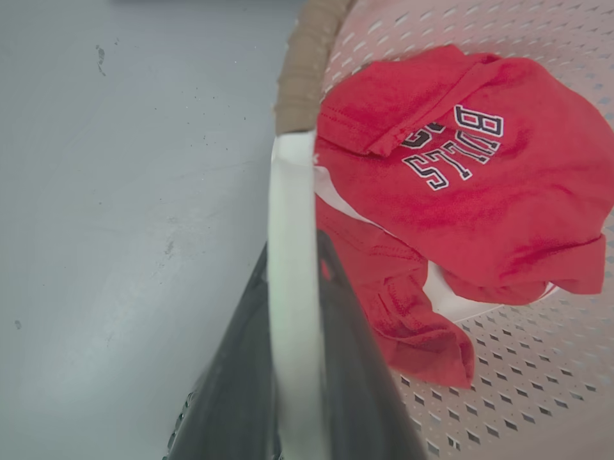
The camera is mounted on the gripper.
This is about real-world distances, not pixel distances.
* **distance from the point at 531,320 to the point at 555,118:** 0.160 metres.
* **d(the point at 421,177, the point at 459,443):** 0.152 metres.
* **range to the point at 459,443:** 0.177 metres.
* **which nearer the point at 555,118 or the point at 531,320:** The point at 555,118.
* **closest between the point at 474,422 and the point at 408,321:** The point at 474,422.
